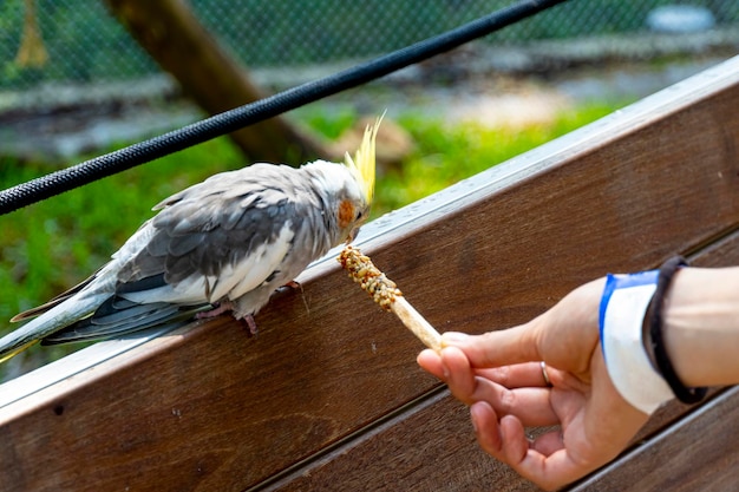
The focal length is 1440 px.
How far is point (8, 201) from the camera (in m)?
0.71
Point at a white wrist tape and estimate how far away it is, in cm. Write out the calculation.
Position in the image: (630, 340)
Opposite edges: (621, 275), (641, 411)
Apparent size = √((641 - 621)² + (411 - 275)²) = 137 px
Real size ≈ 5.9 cm
Depth = focal length × real size / apparent size = 1440 × 5.9 / 137 = 62.0 cm
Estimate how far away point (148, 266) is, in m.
0.78
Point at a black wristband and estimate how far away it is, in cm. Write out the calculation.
Position in the image: (660, 339)
Opposite edges: (660, 267), (678, 399)
Apparent size = √((678 - 660)² + (399 - 267)²) = 133 px
Real size ≈ 5.7 cm
Depth = focal length × real size / apparent size = 1440 × 5.7 / 133 = 61.7 cm
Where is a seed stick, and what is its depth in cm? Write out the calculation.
Position in the image: (387, 295)
Opposite edges: (342, 250), (440, 348)
Apparent size = √((440 - 342)² + (348 - 250)²) = 139 px
Real size ≈ 6.8 cm
Depth = focal length × real size / apparent size = 1440 × 6.8 / 139 = 70.4 cm
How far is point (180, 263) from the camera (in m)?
0.77
